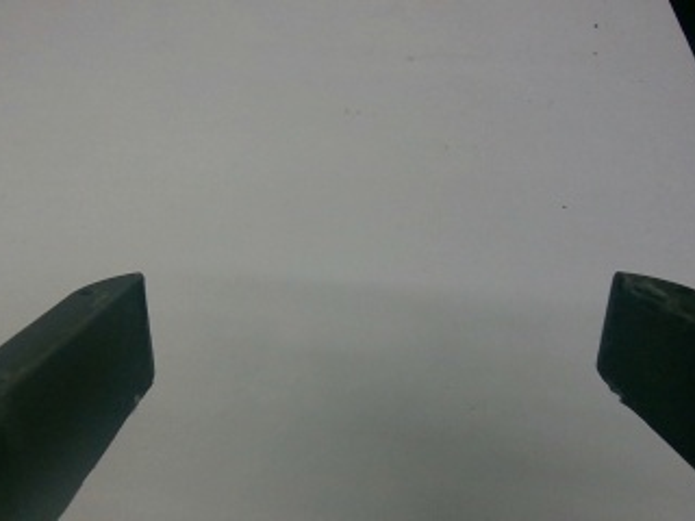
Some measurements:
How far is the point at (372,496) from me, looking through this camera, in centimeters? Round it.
Approx. 14 centimeters
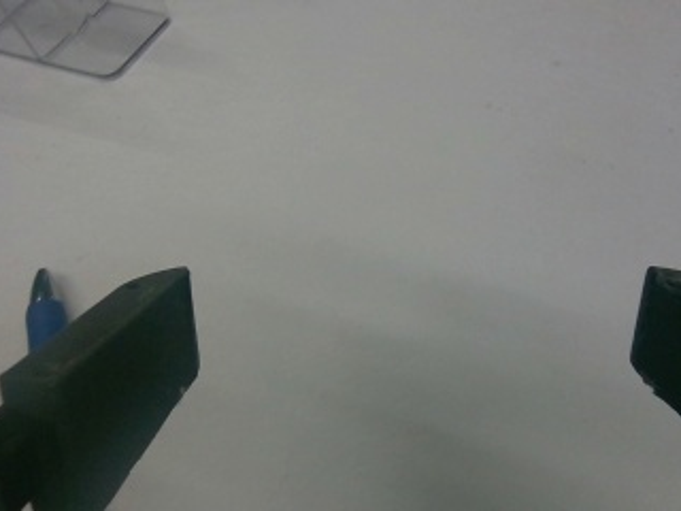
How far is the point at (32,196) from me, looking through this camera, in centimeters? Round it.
Approx. 20 centimeters
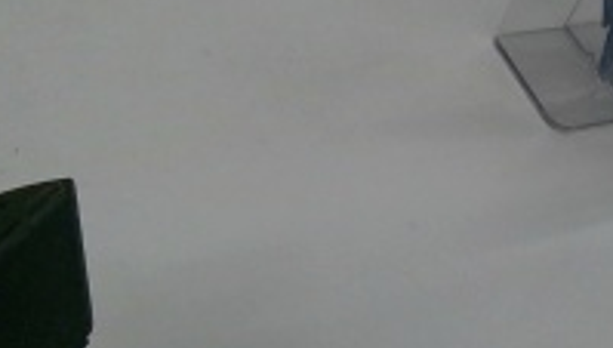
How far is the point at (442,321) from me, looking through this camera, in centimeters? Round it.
Approx. 21 centimeters
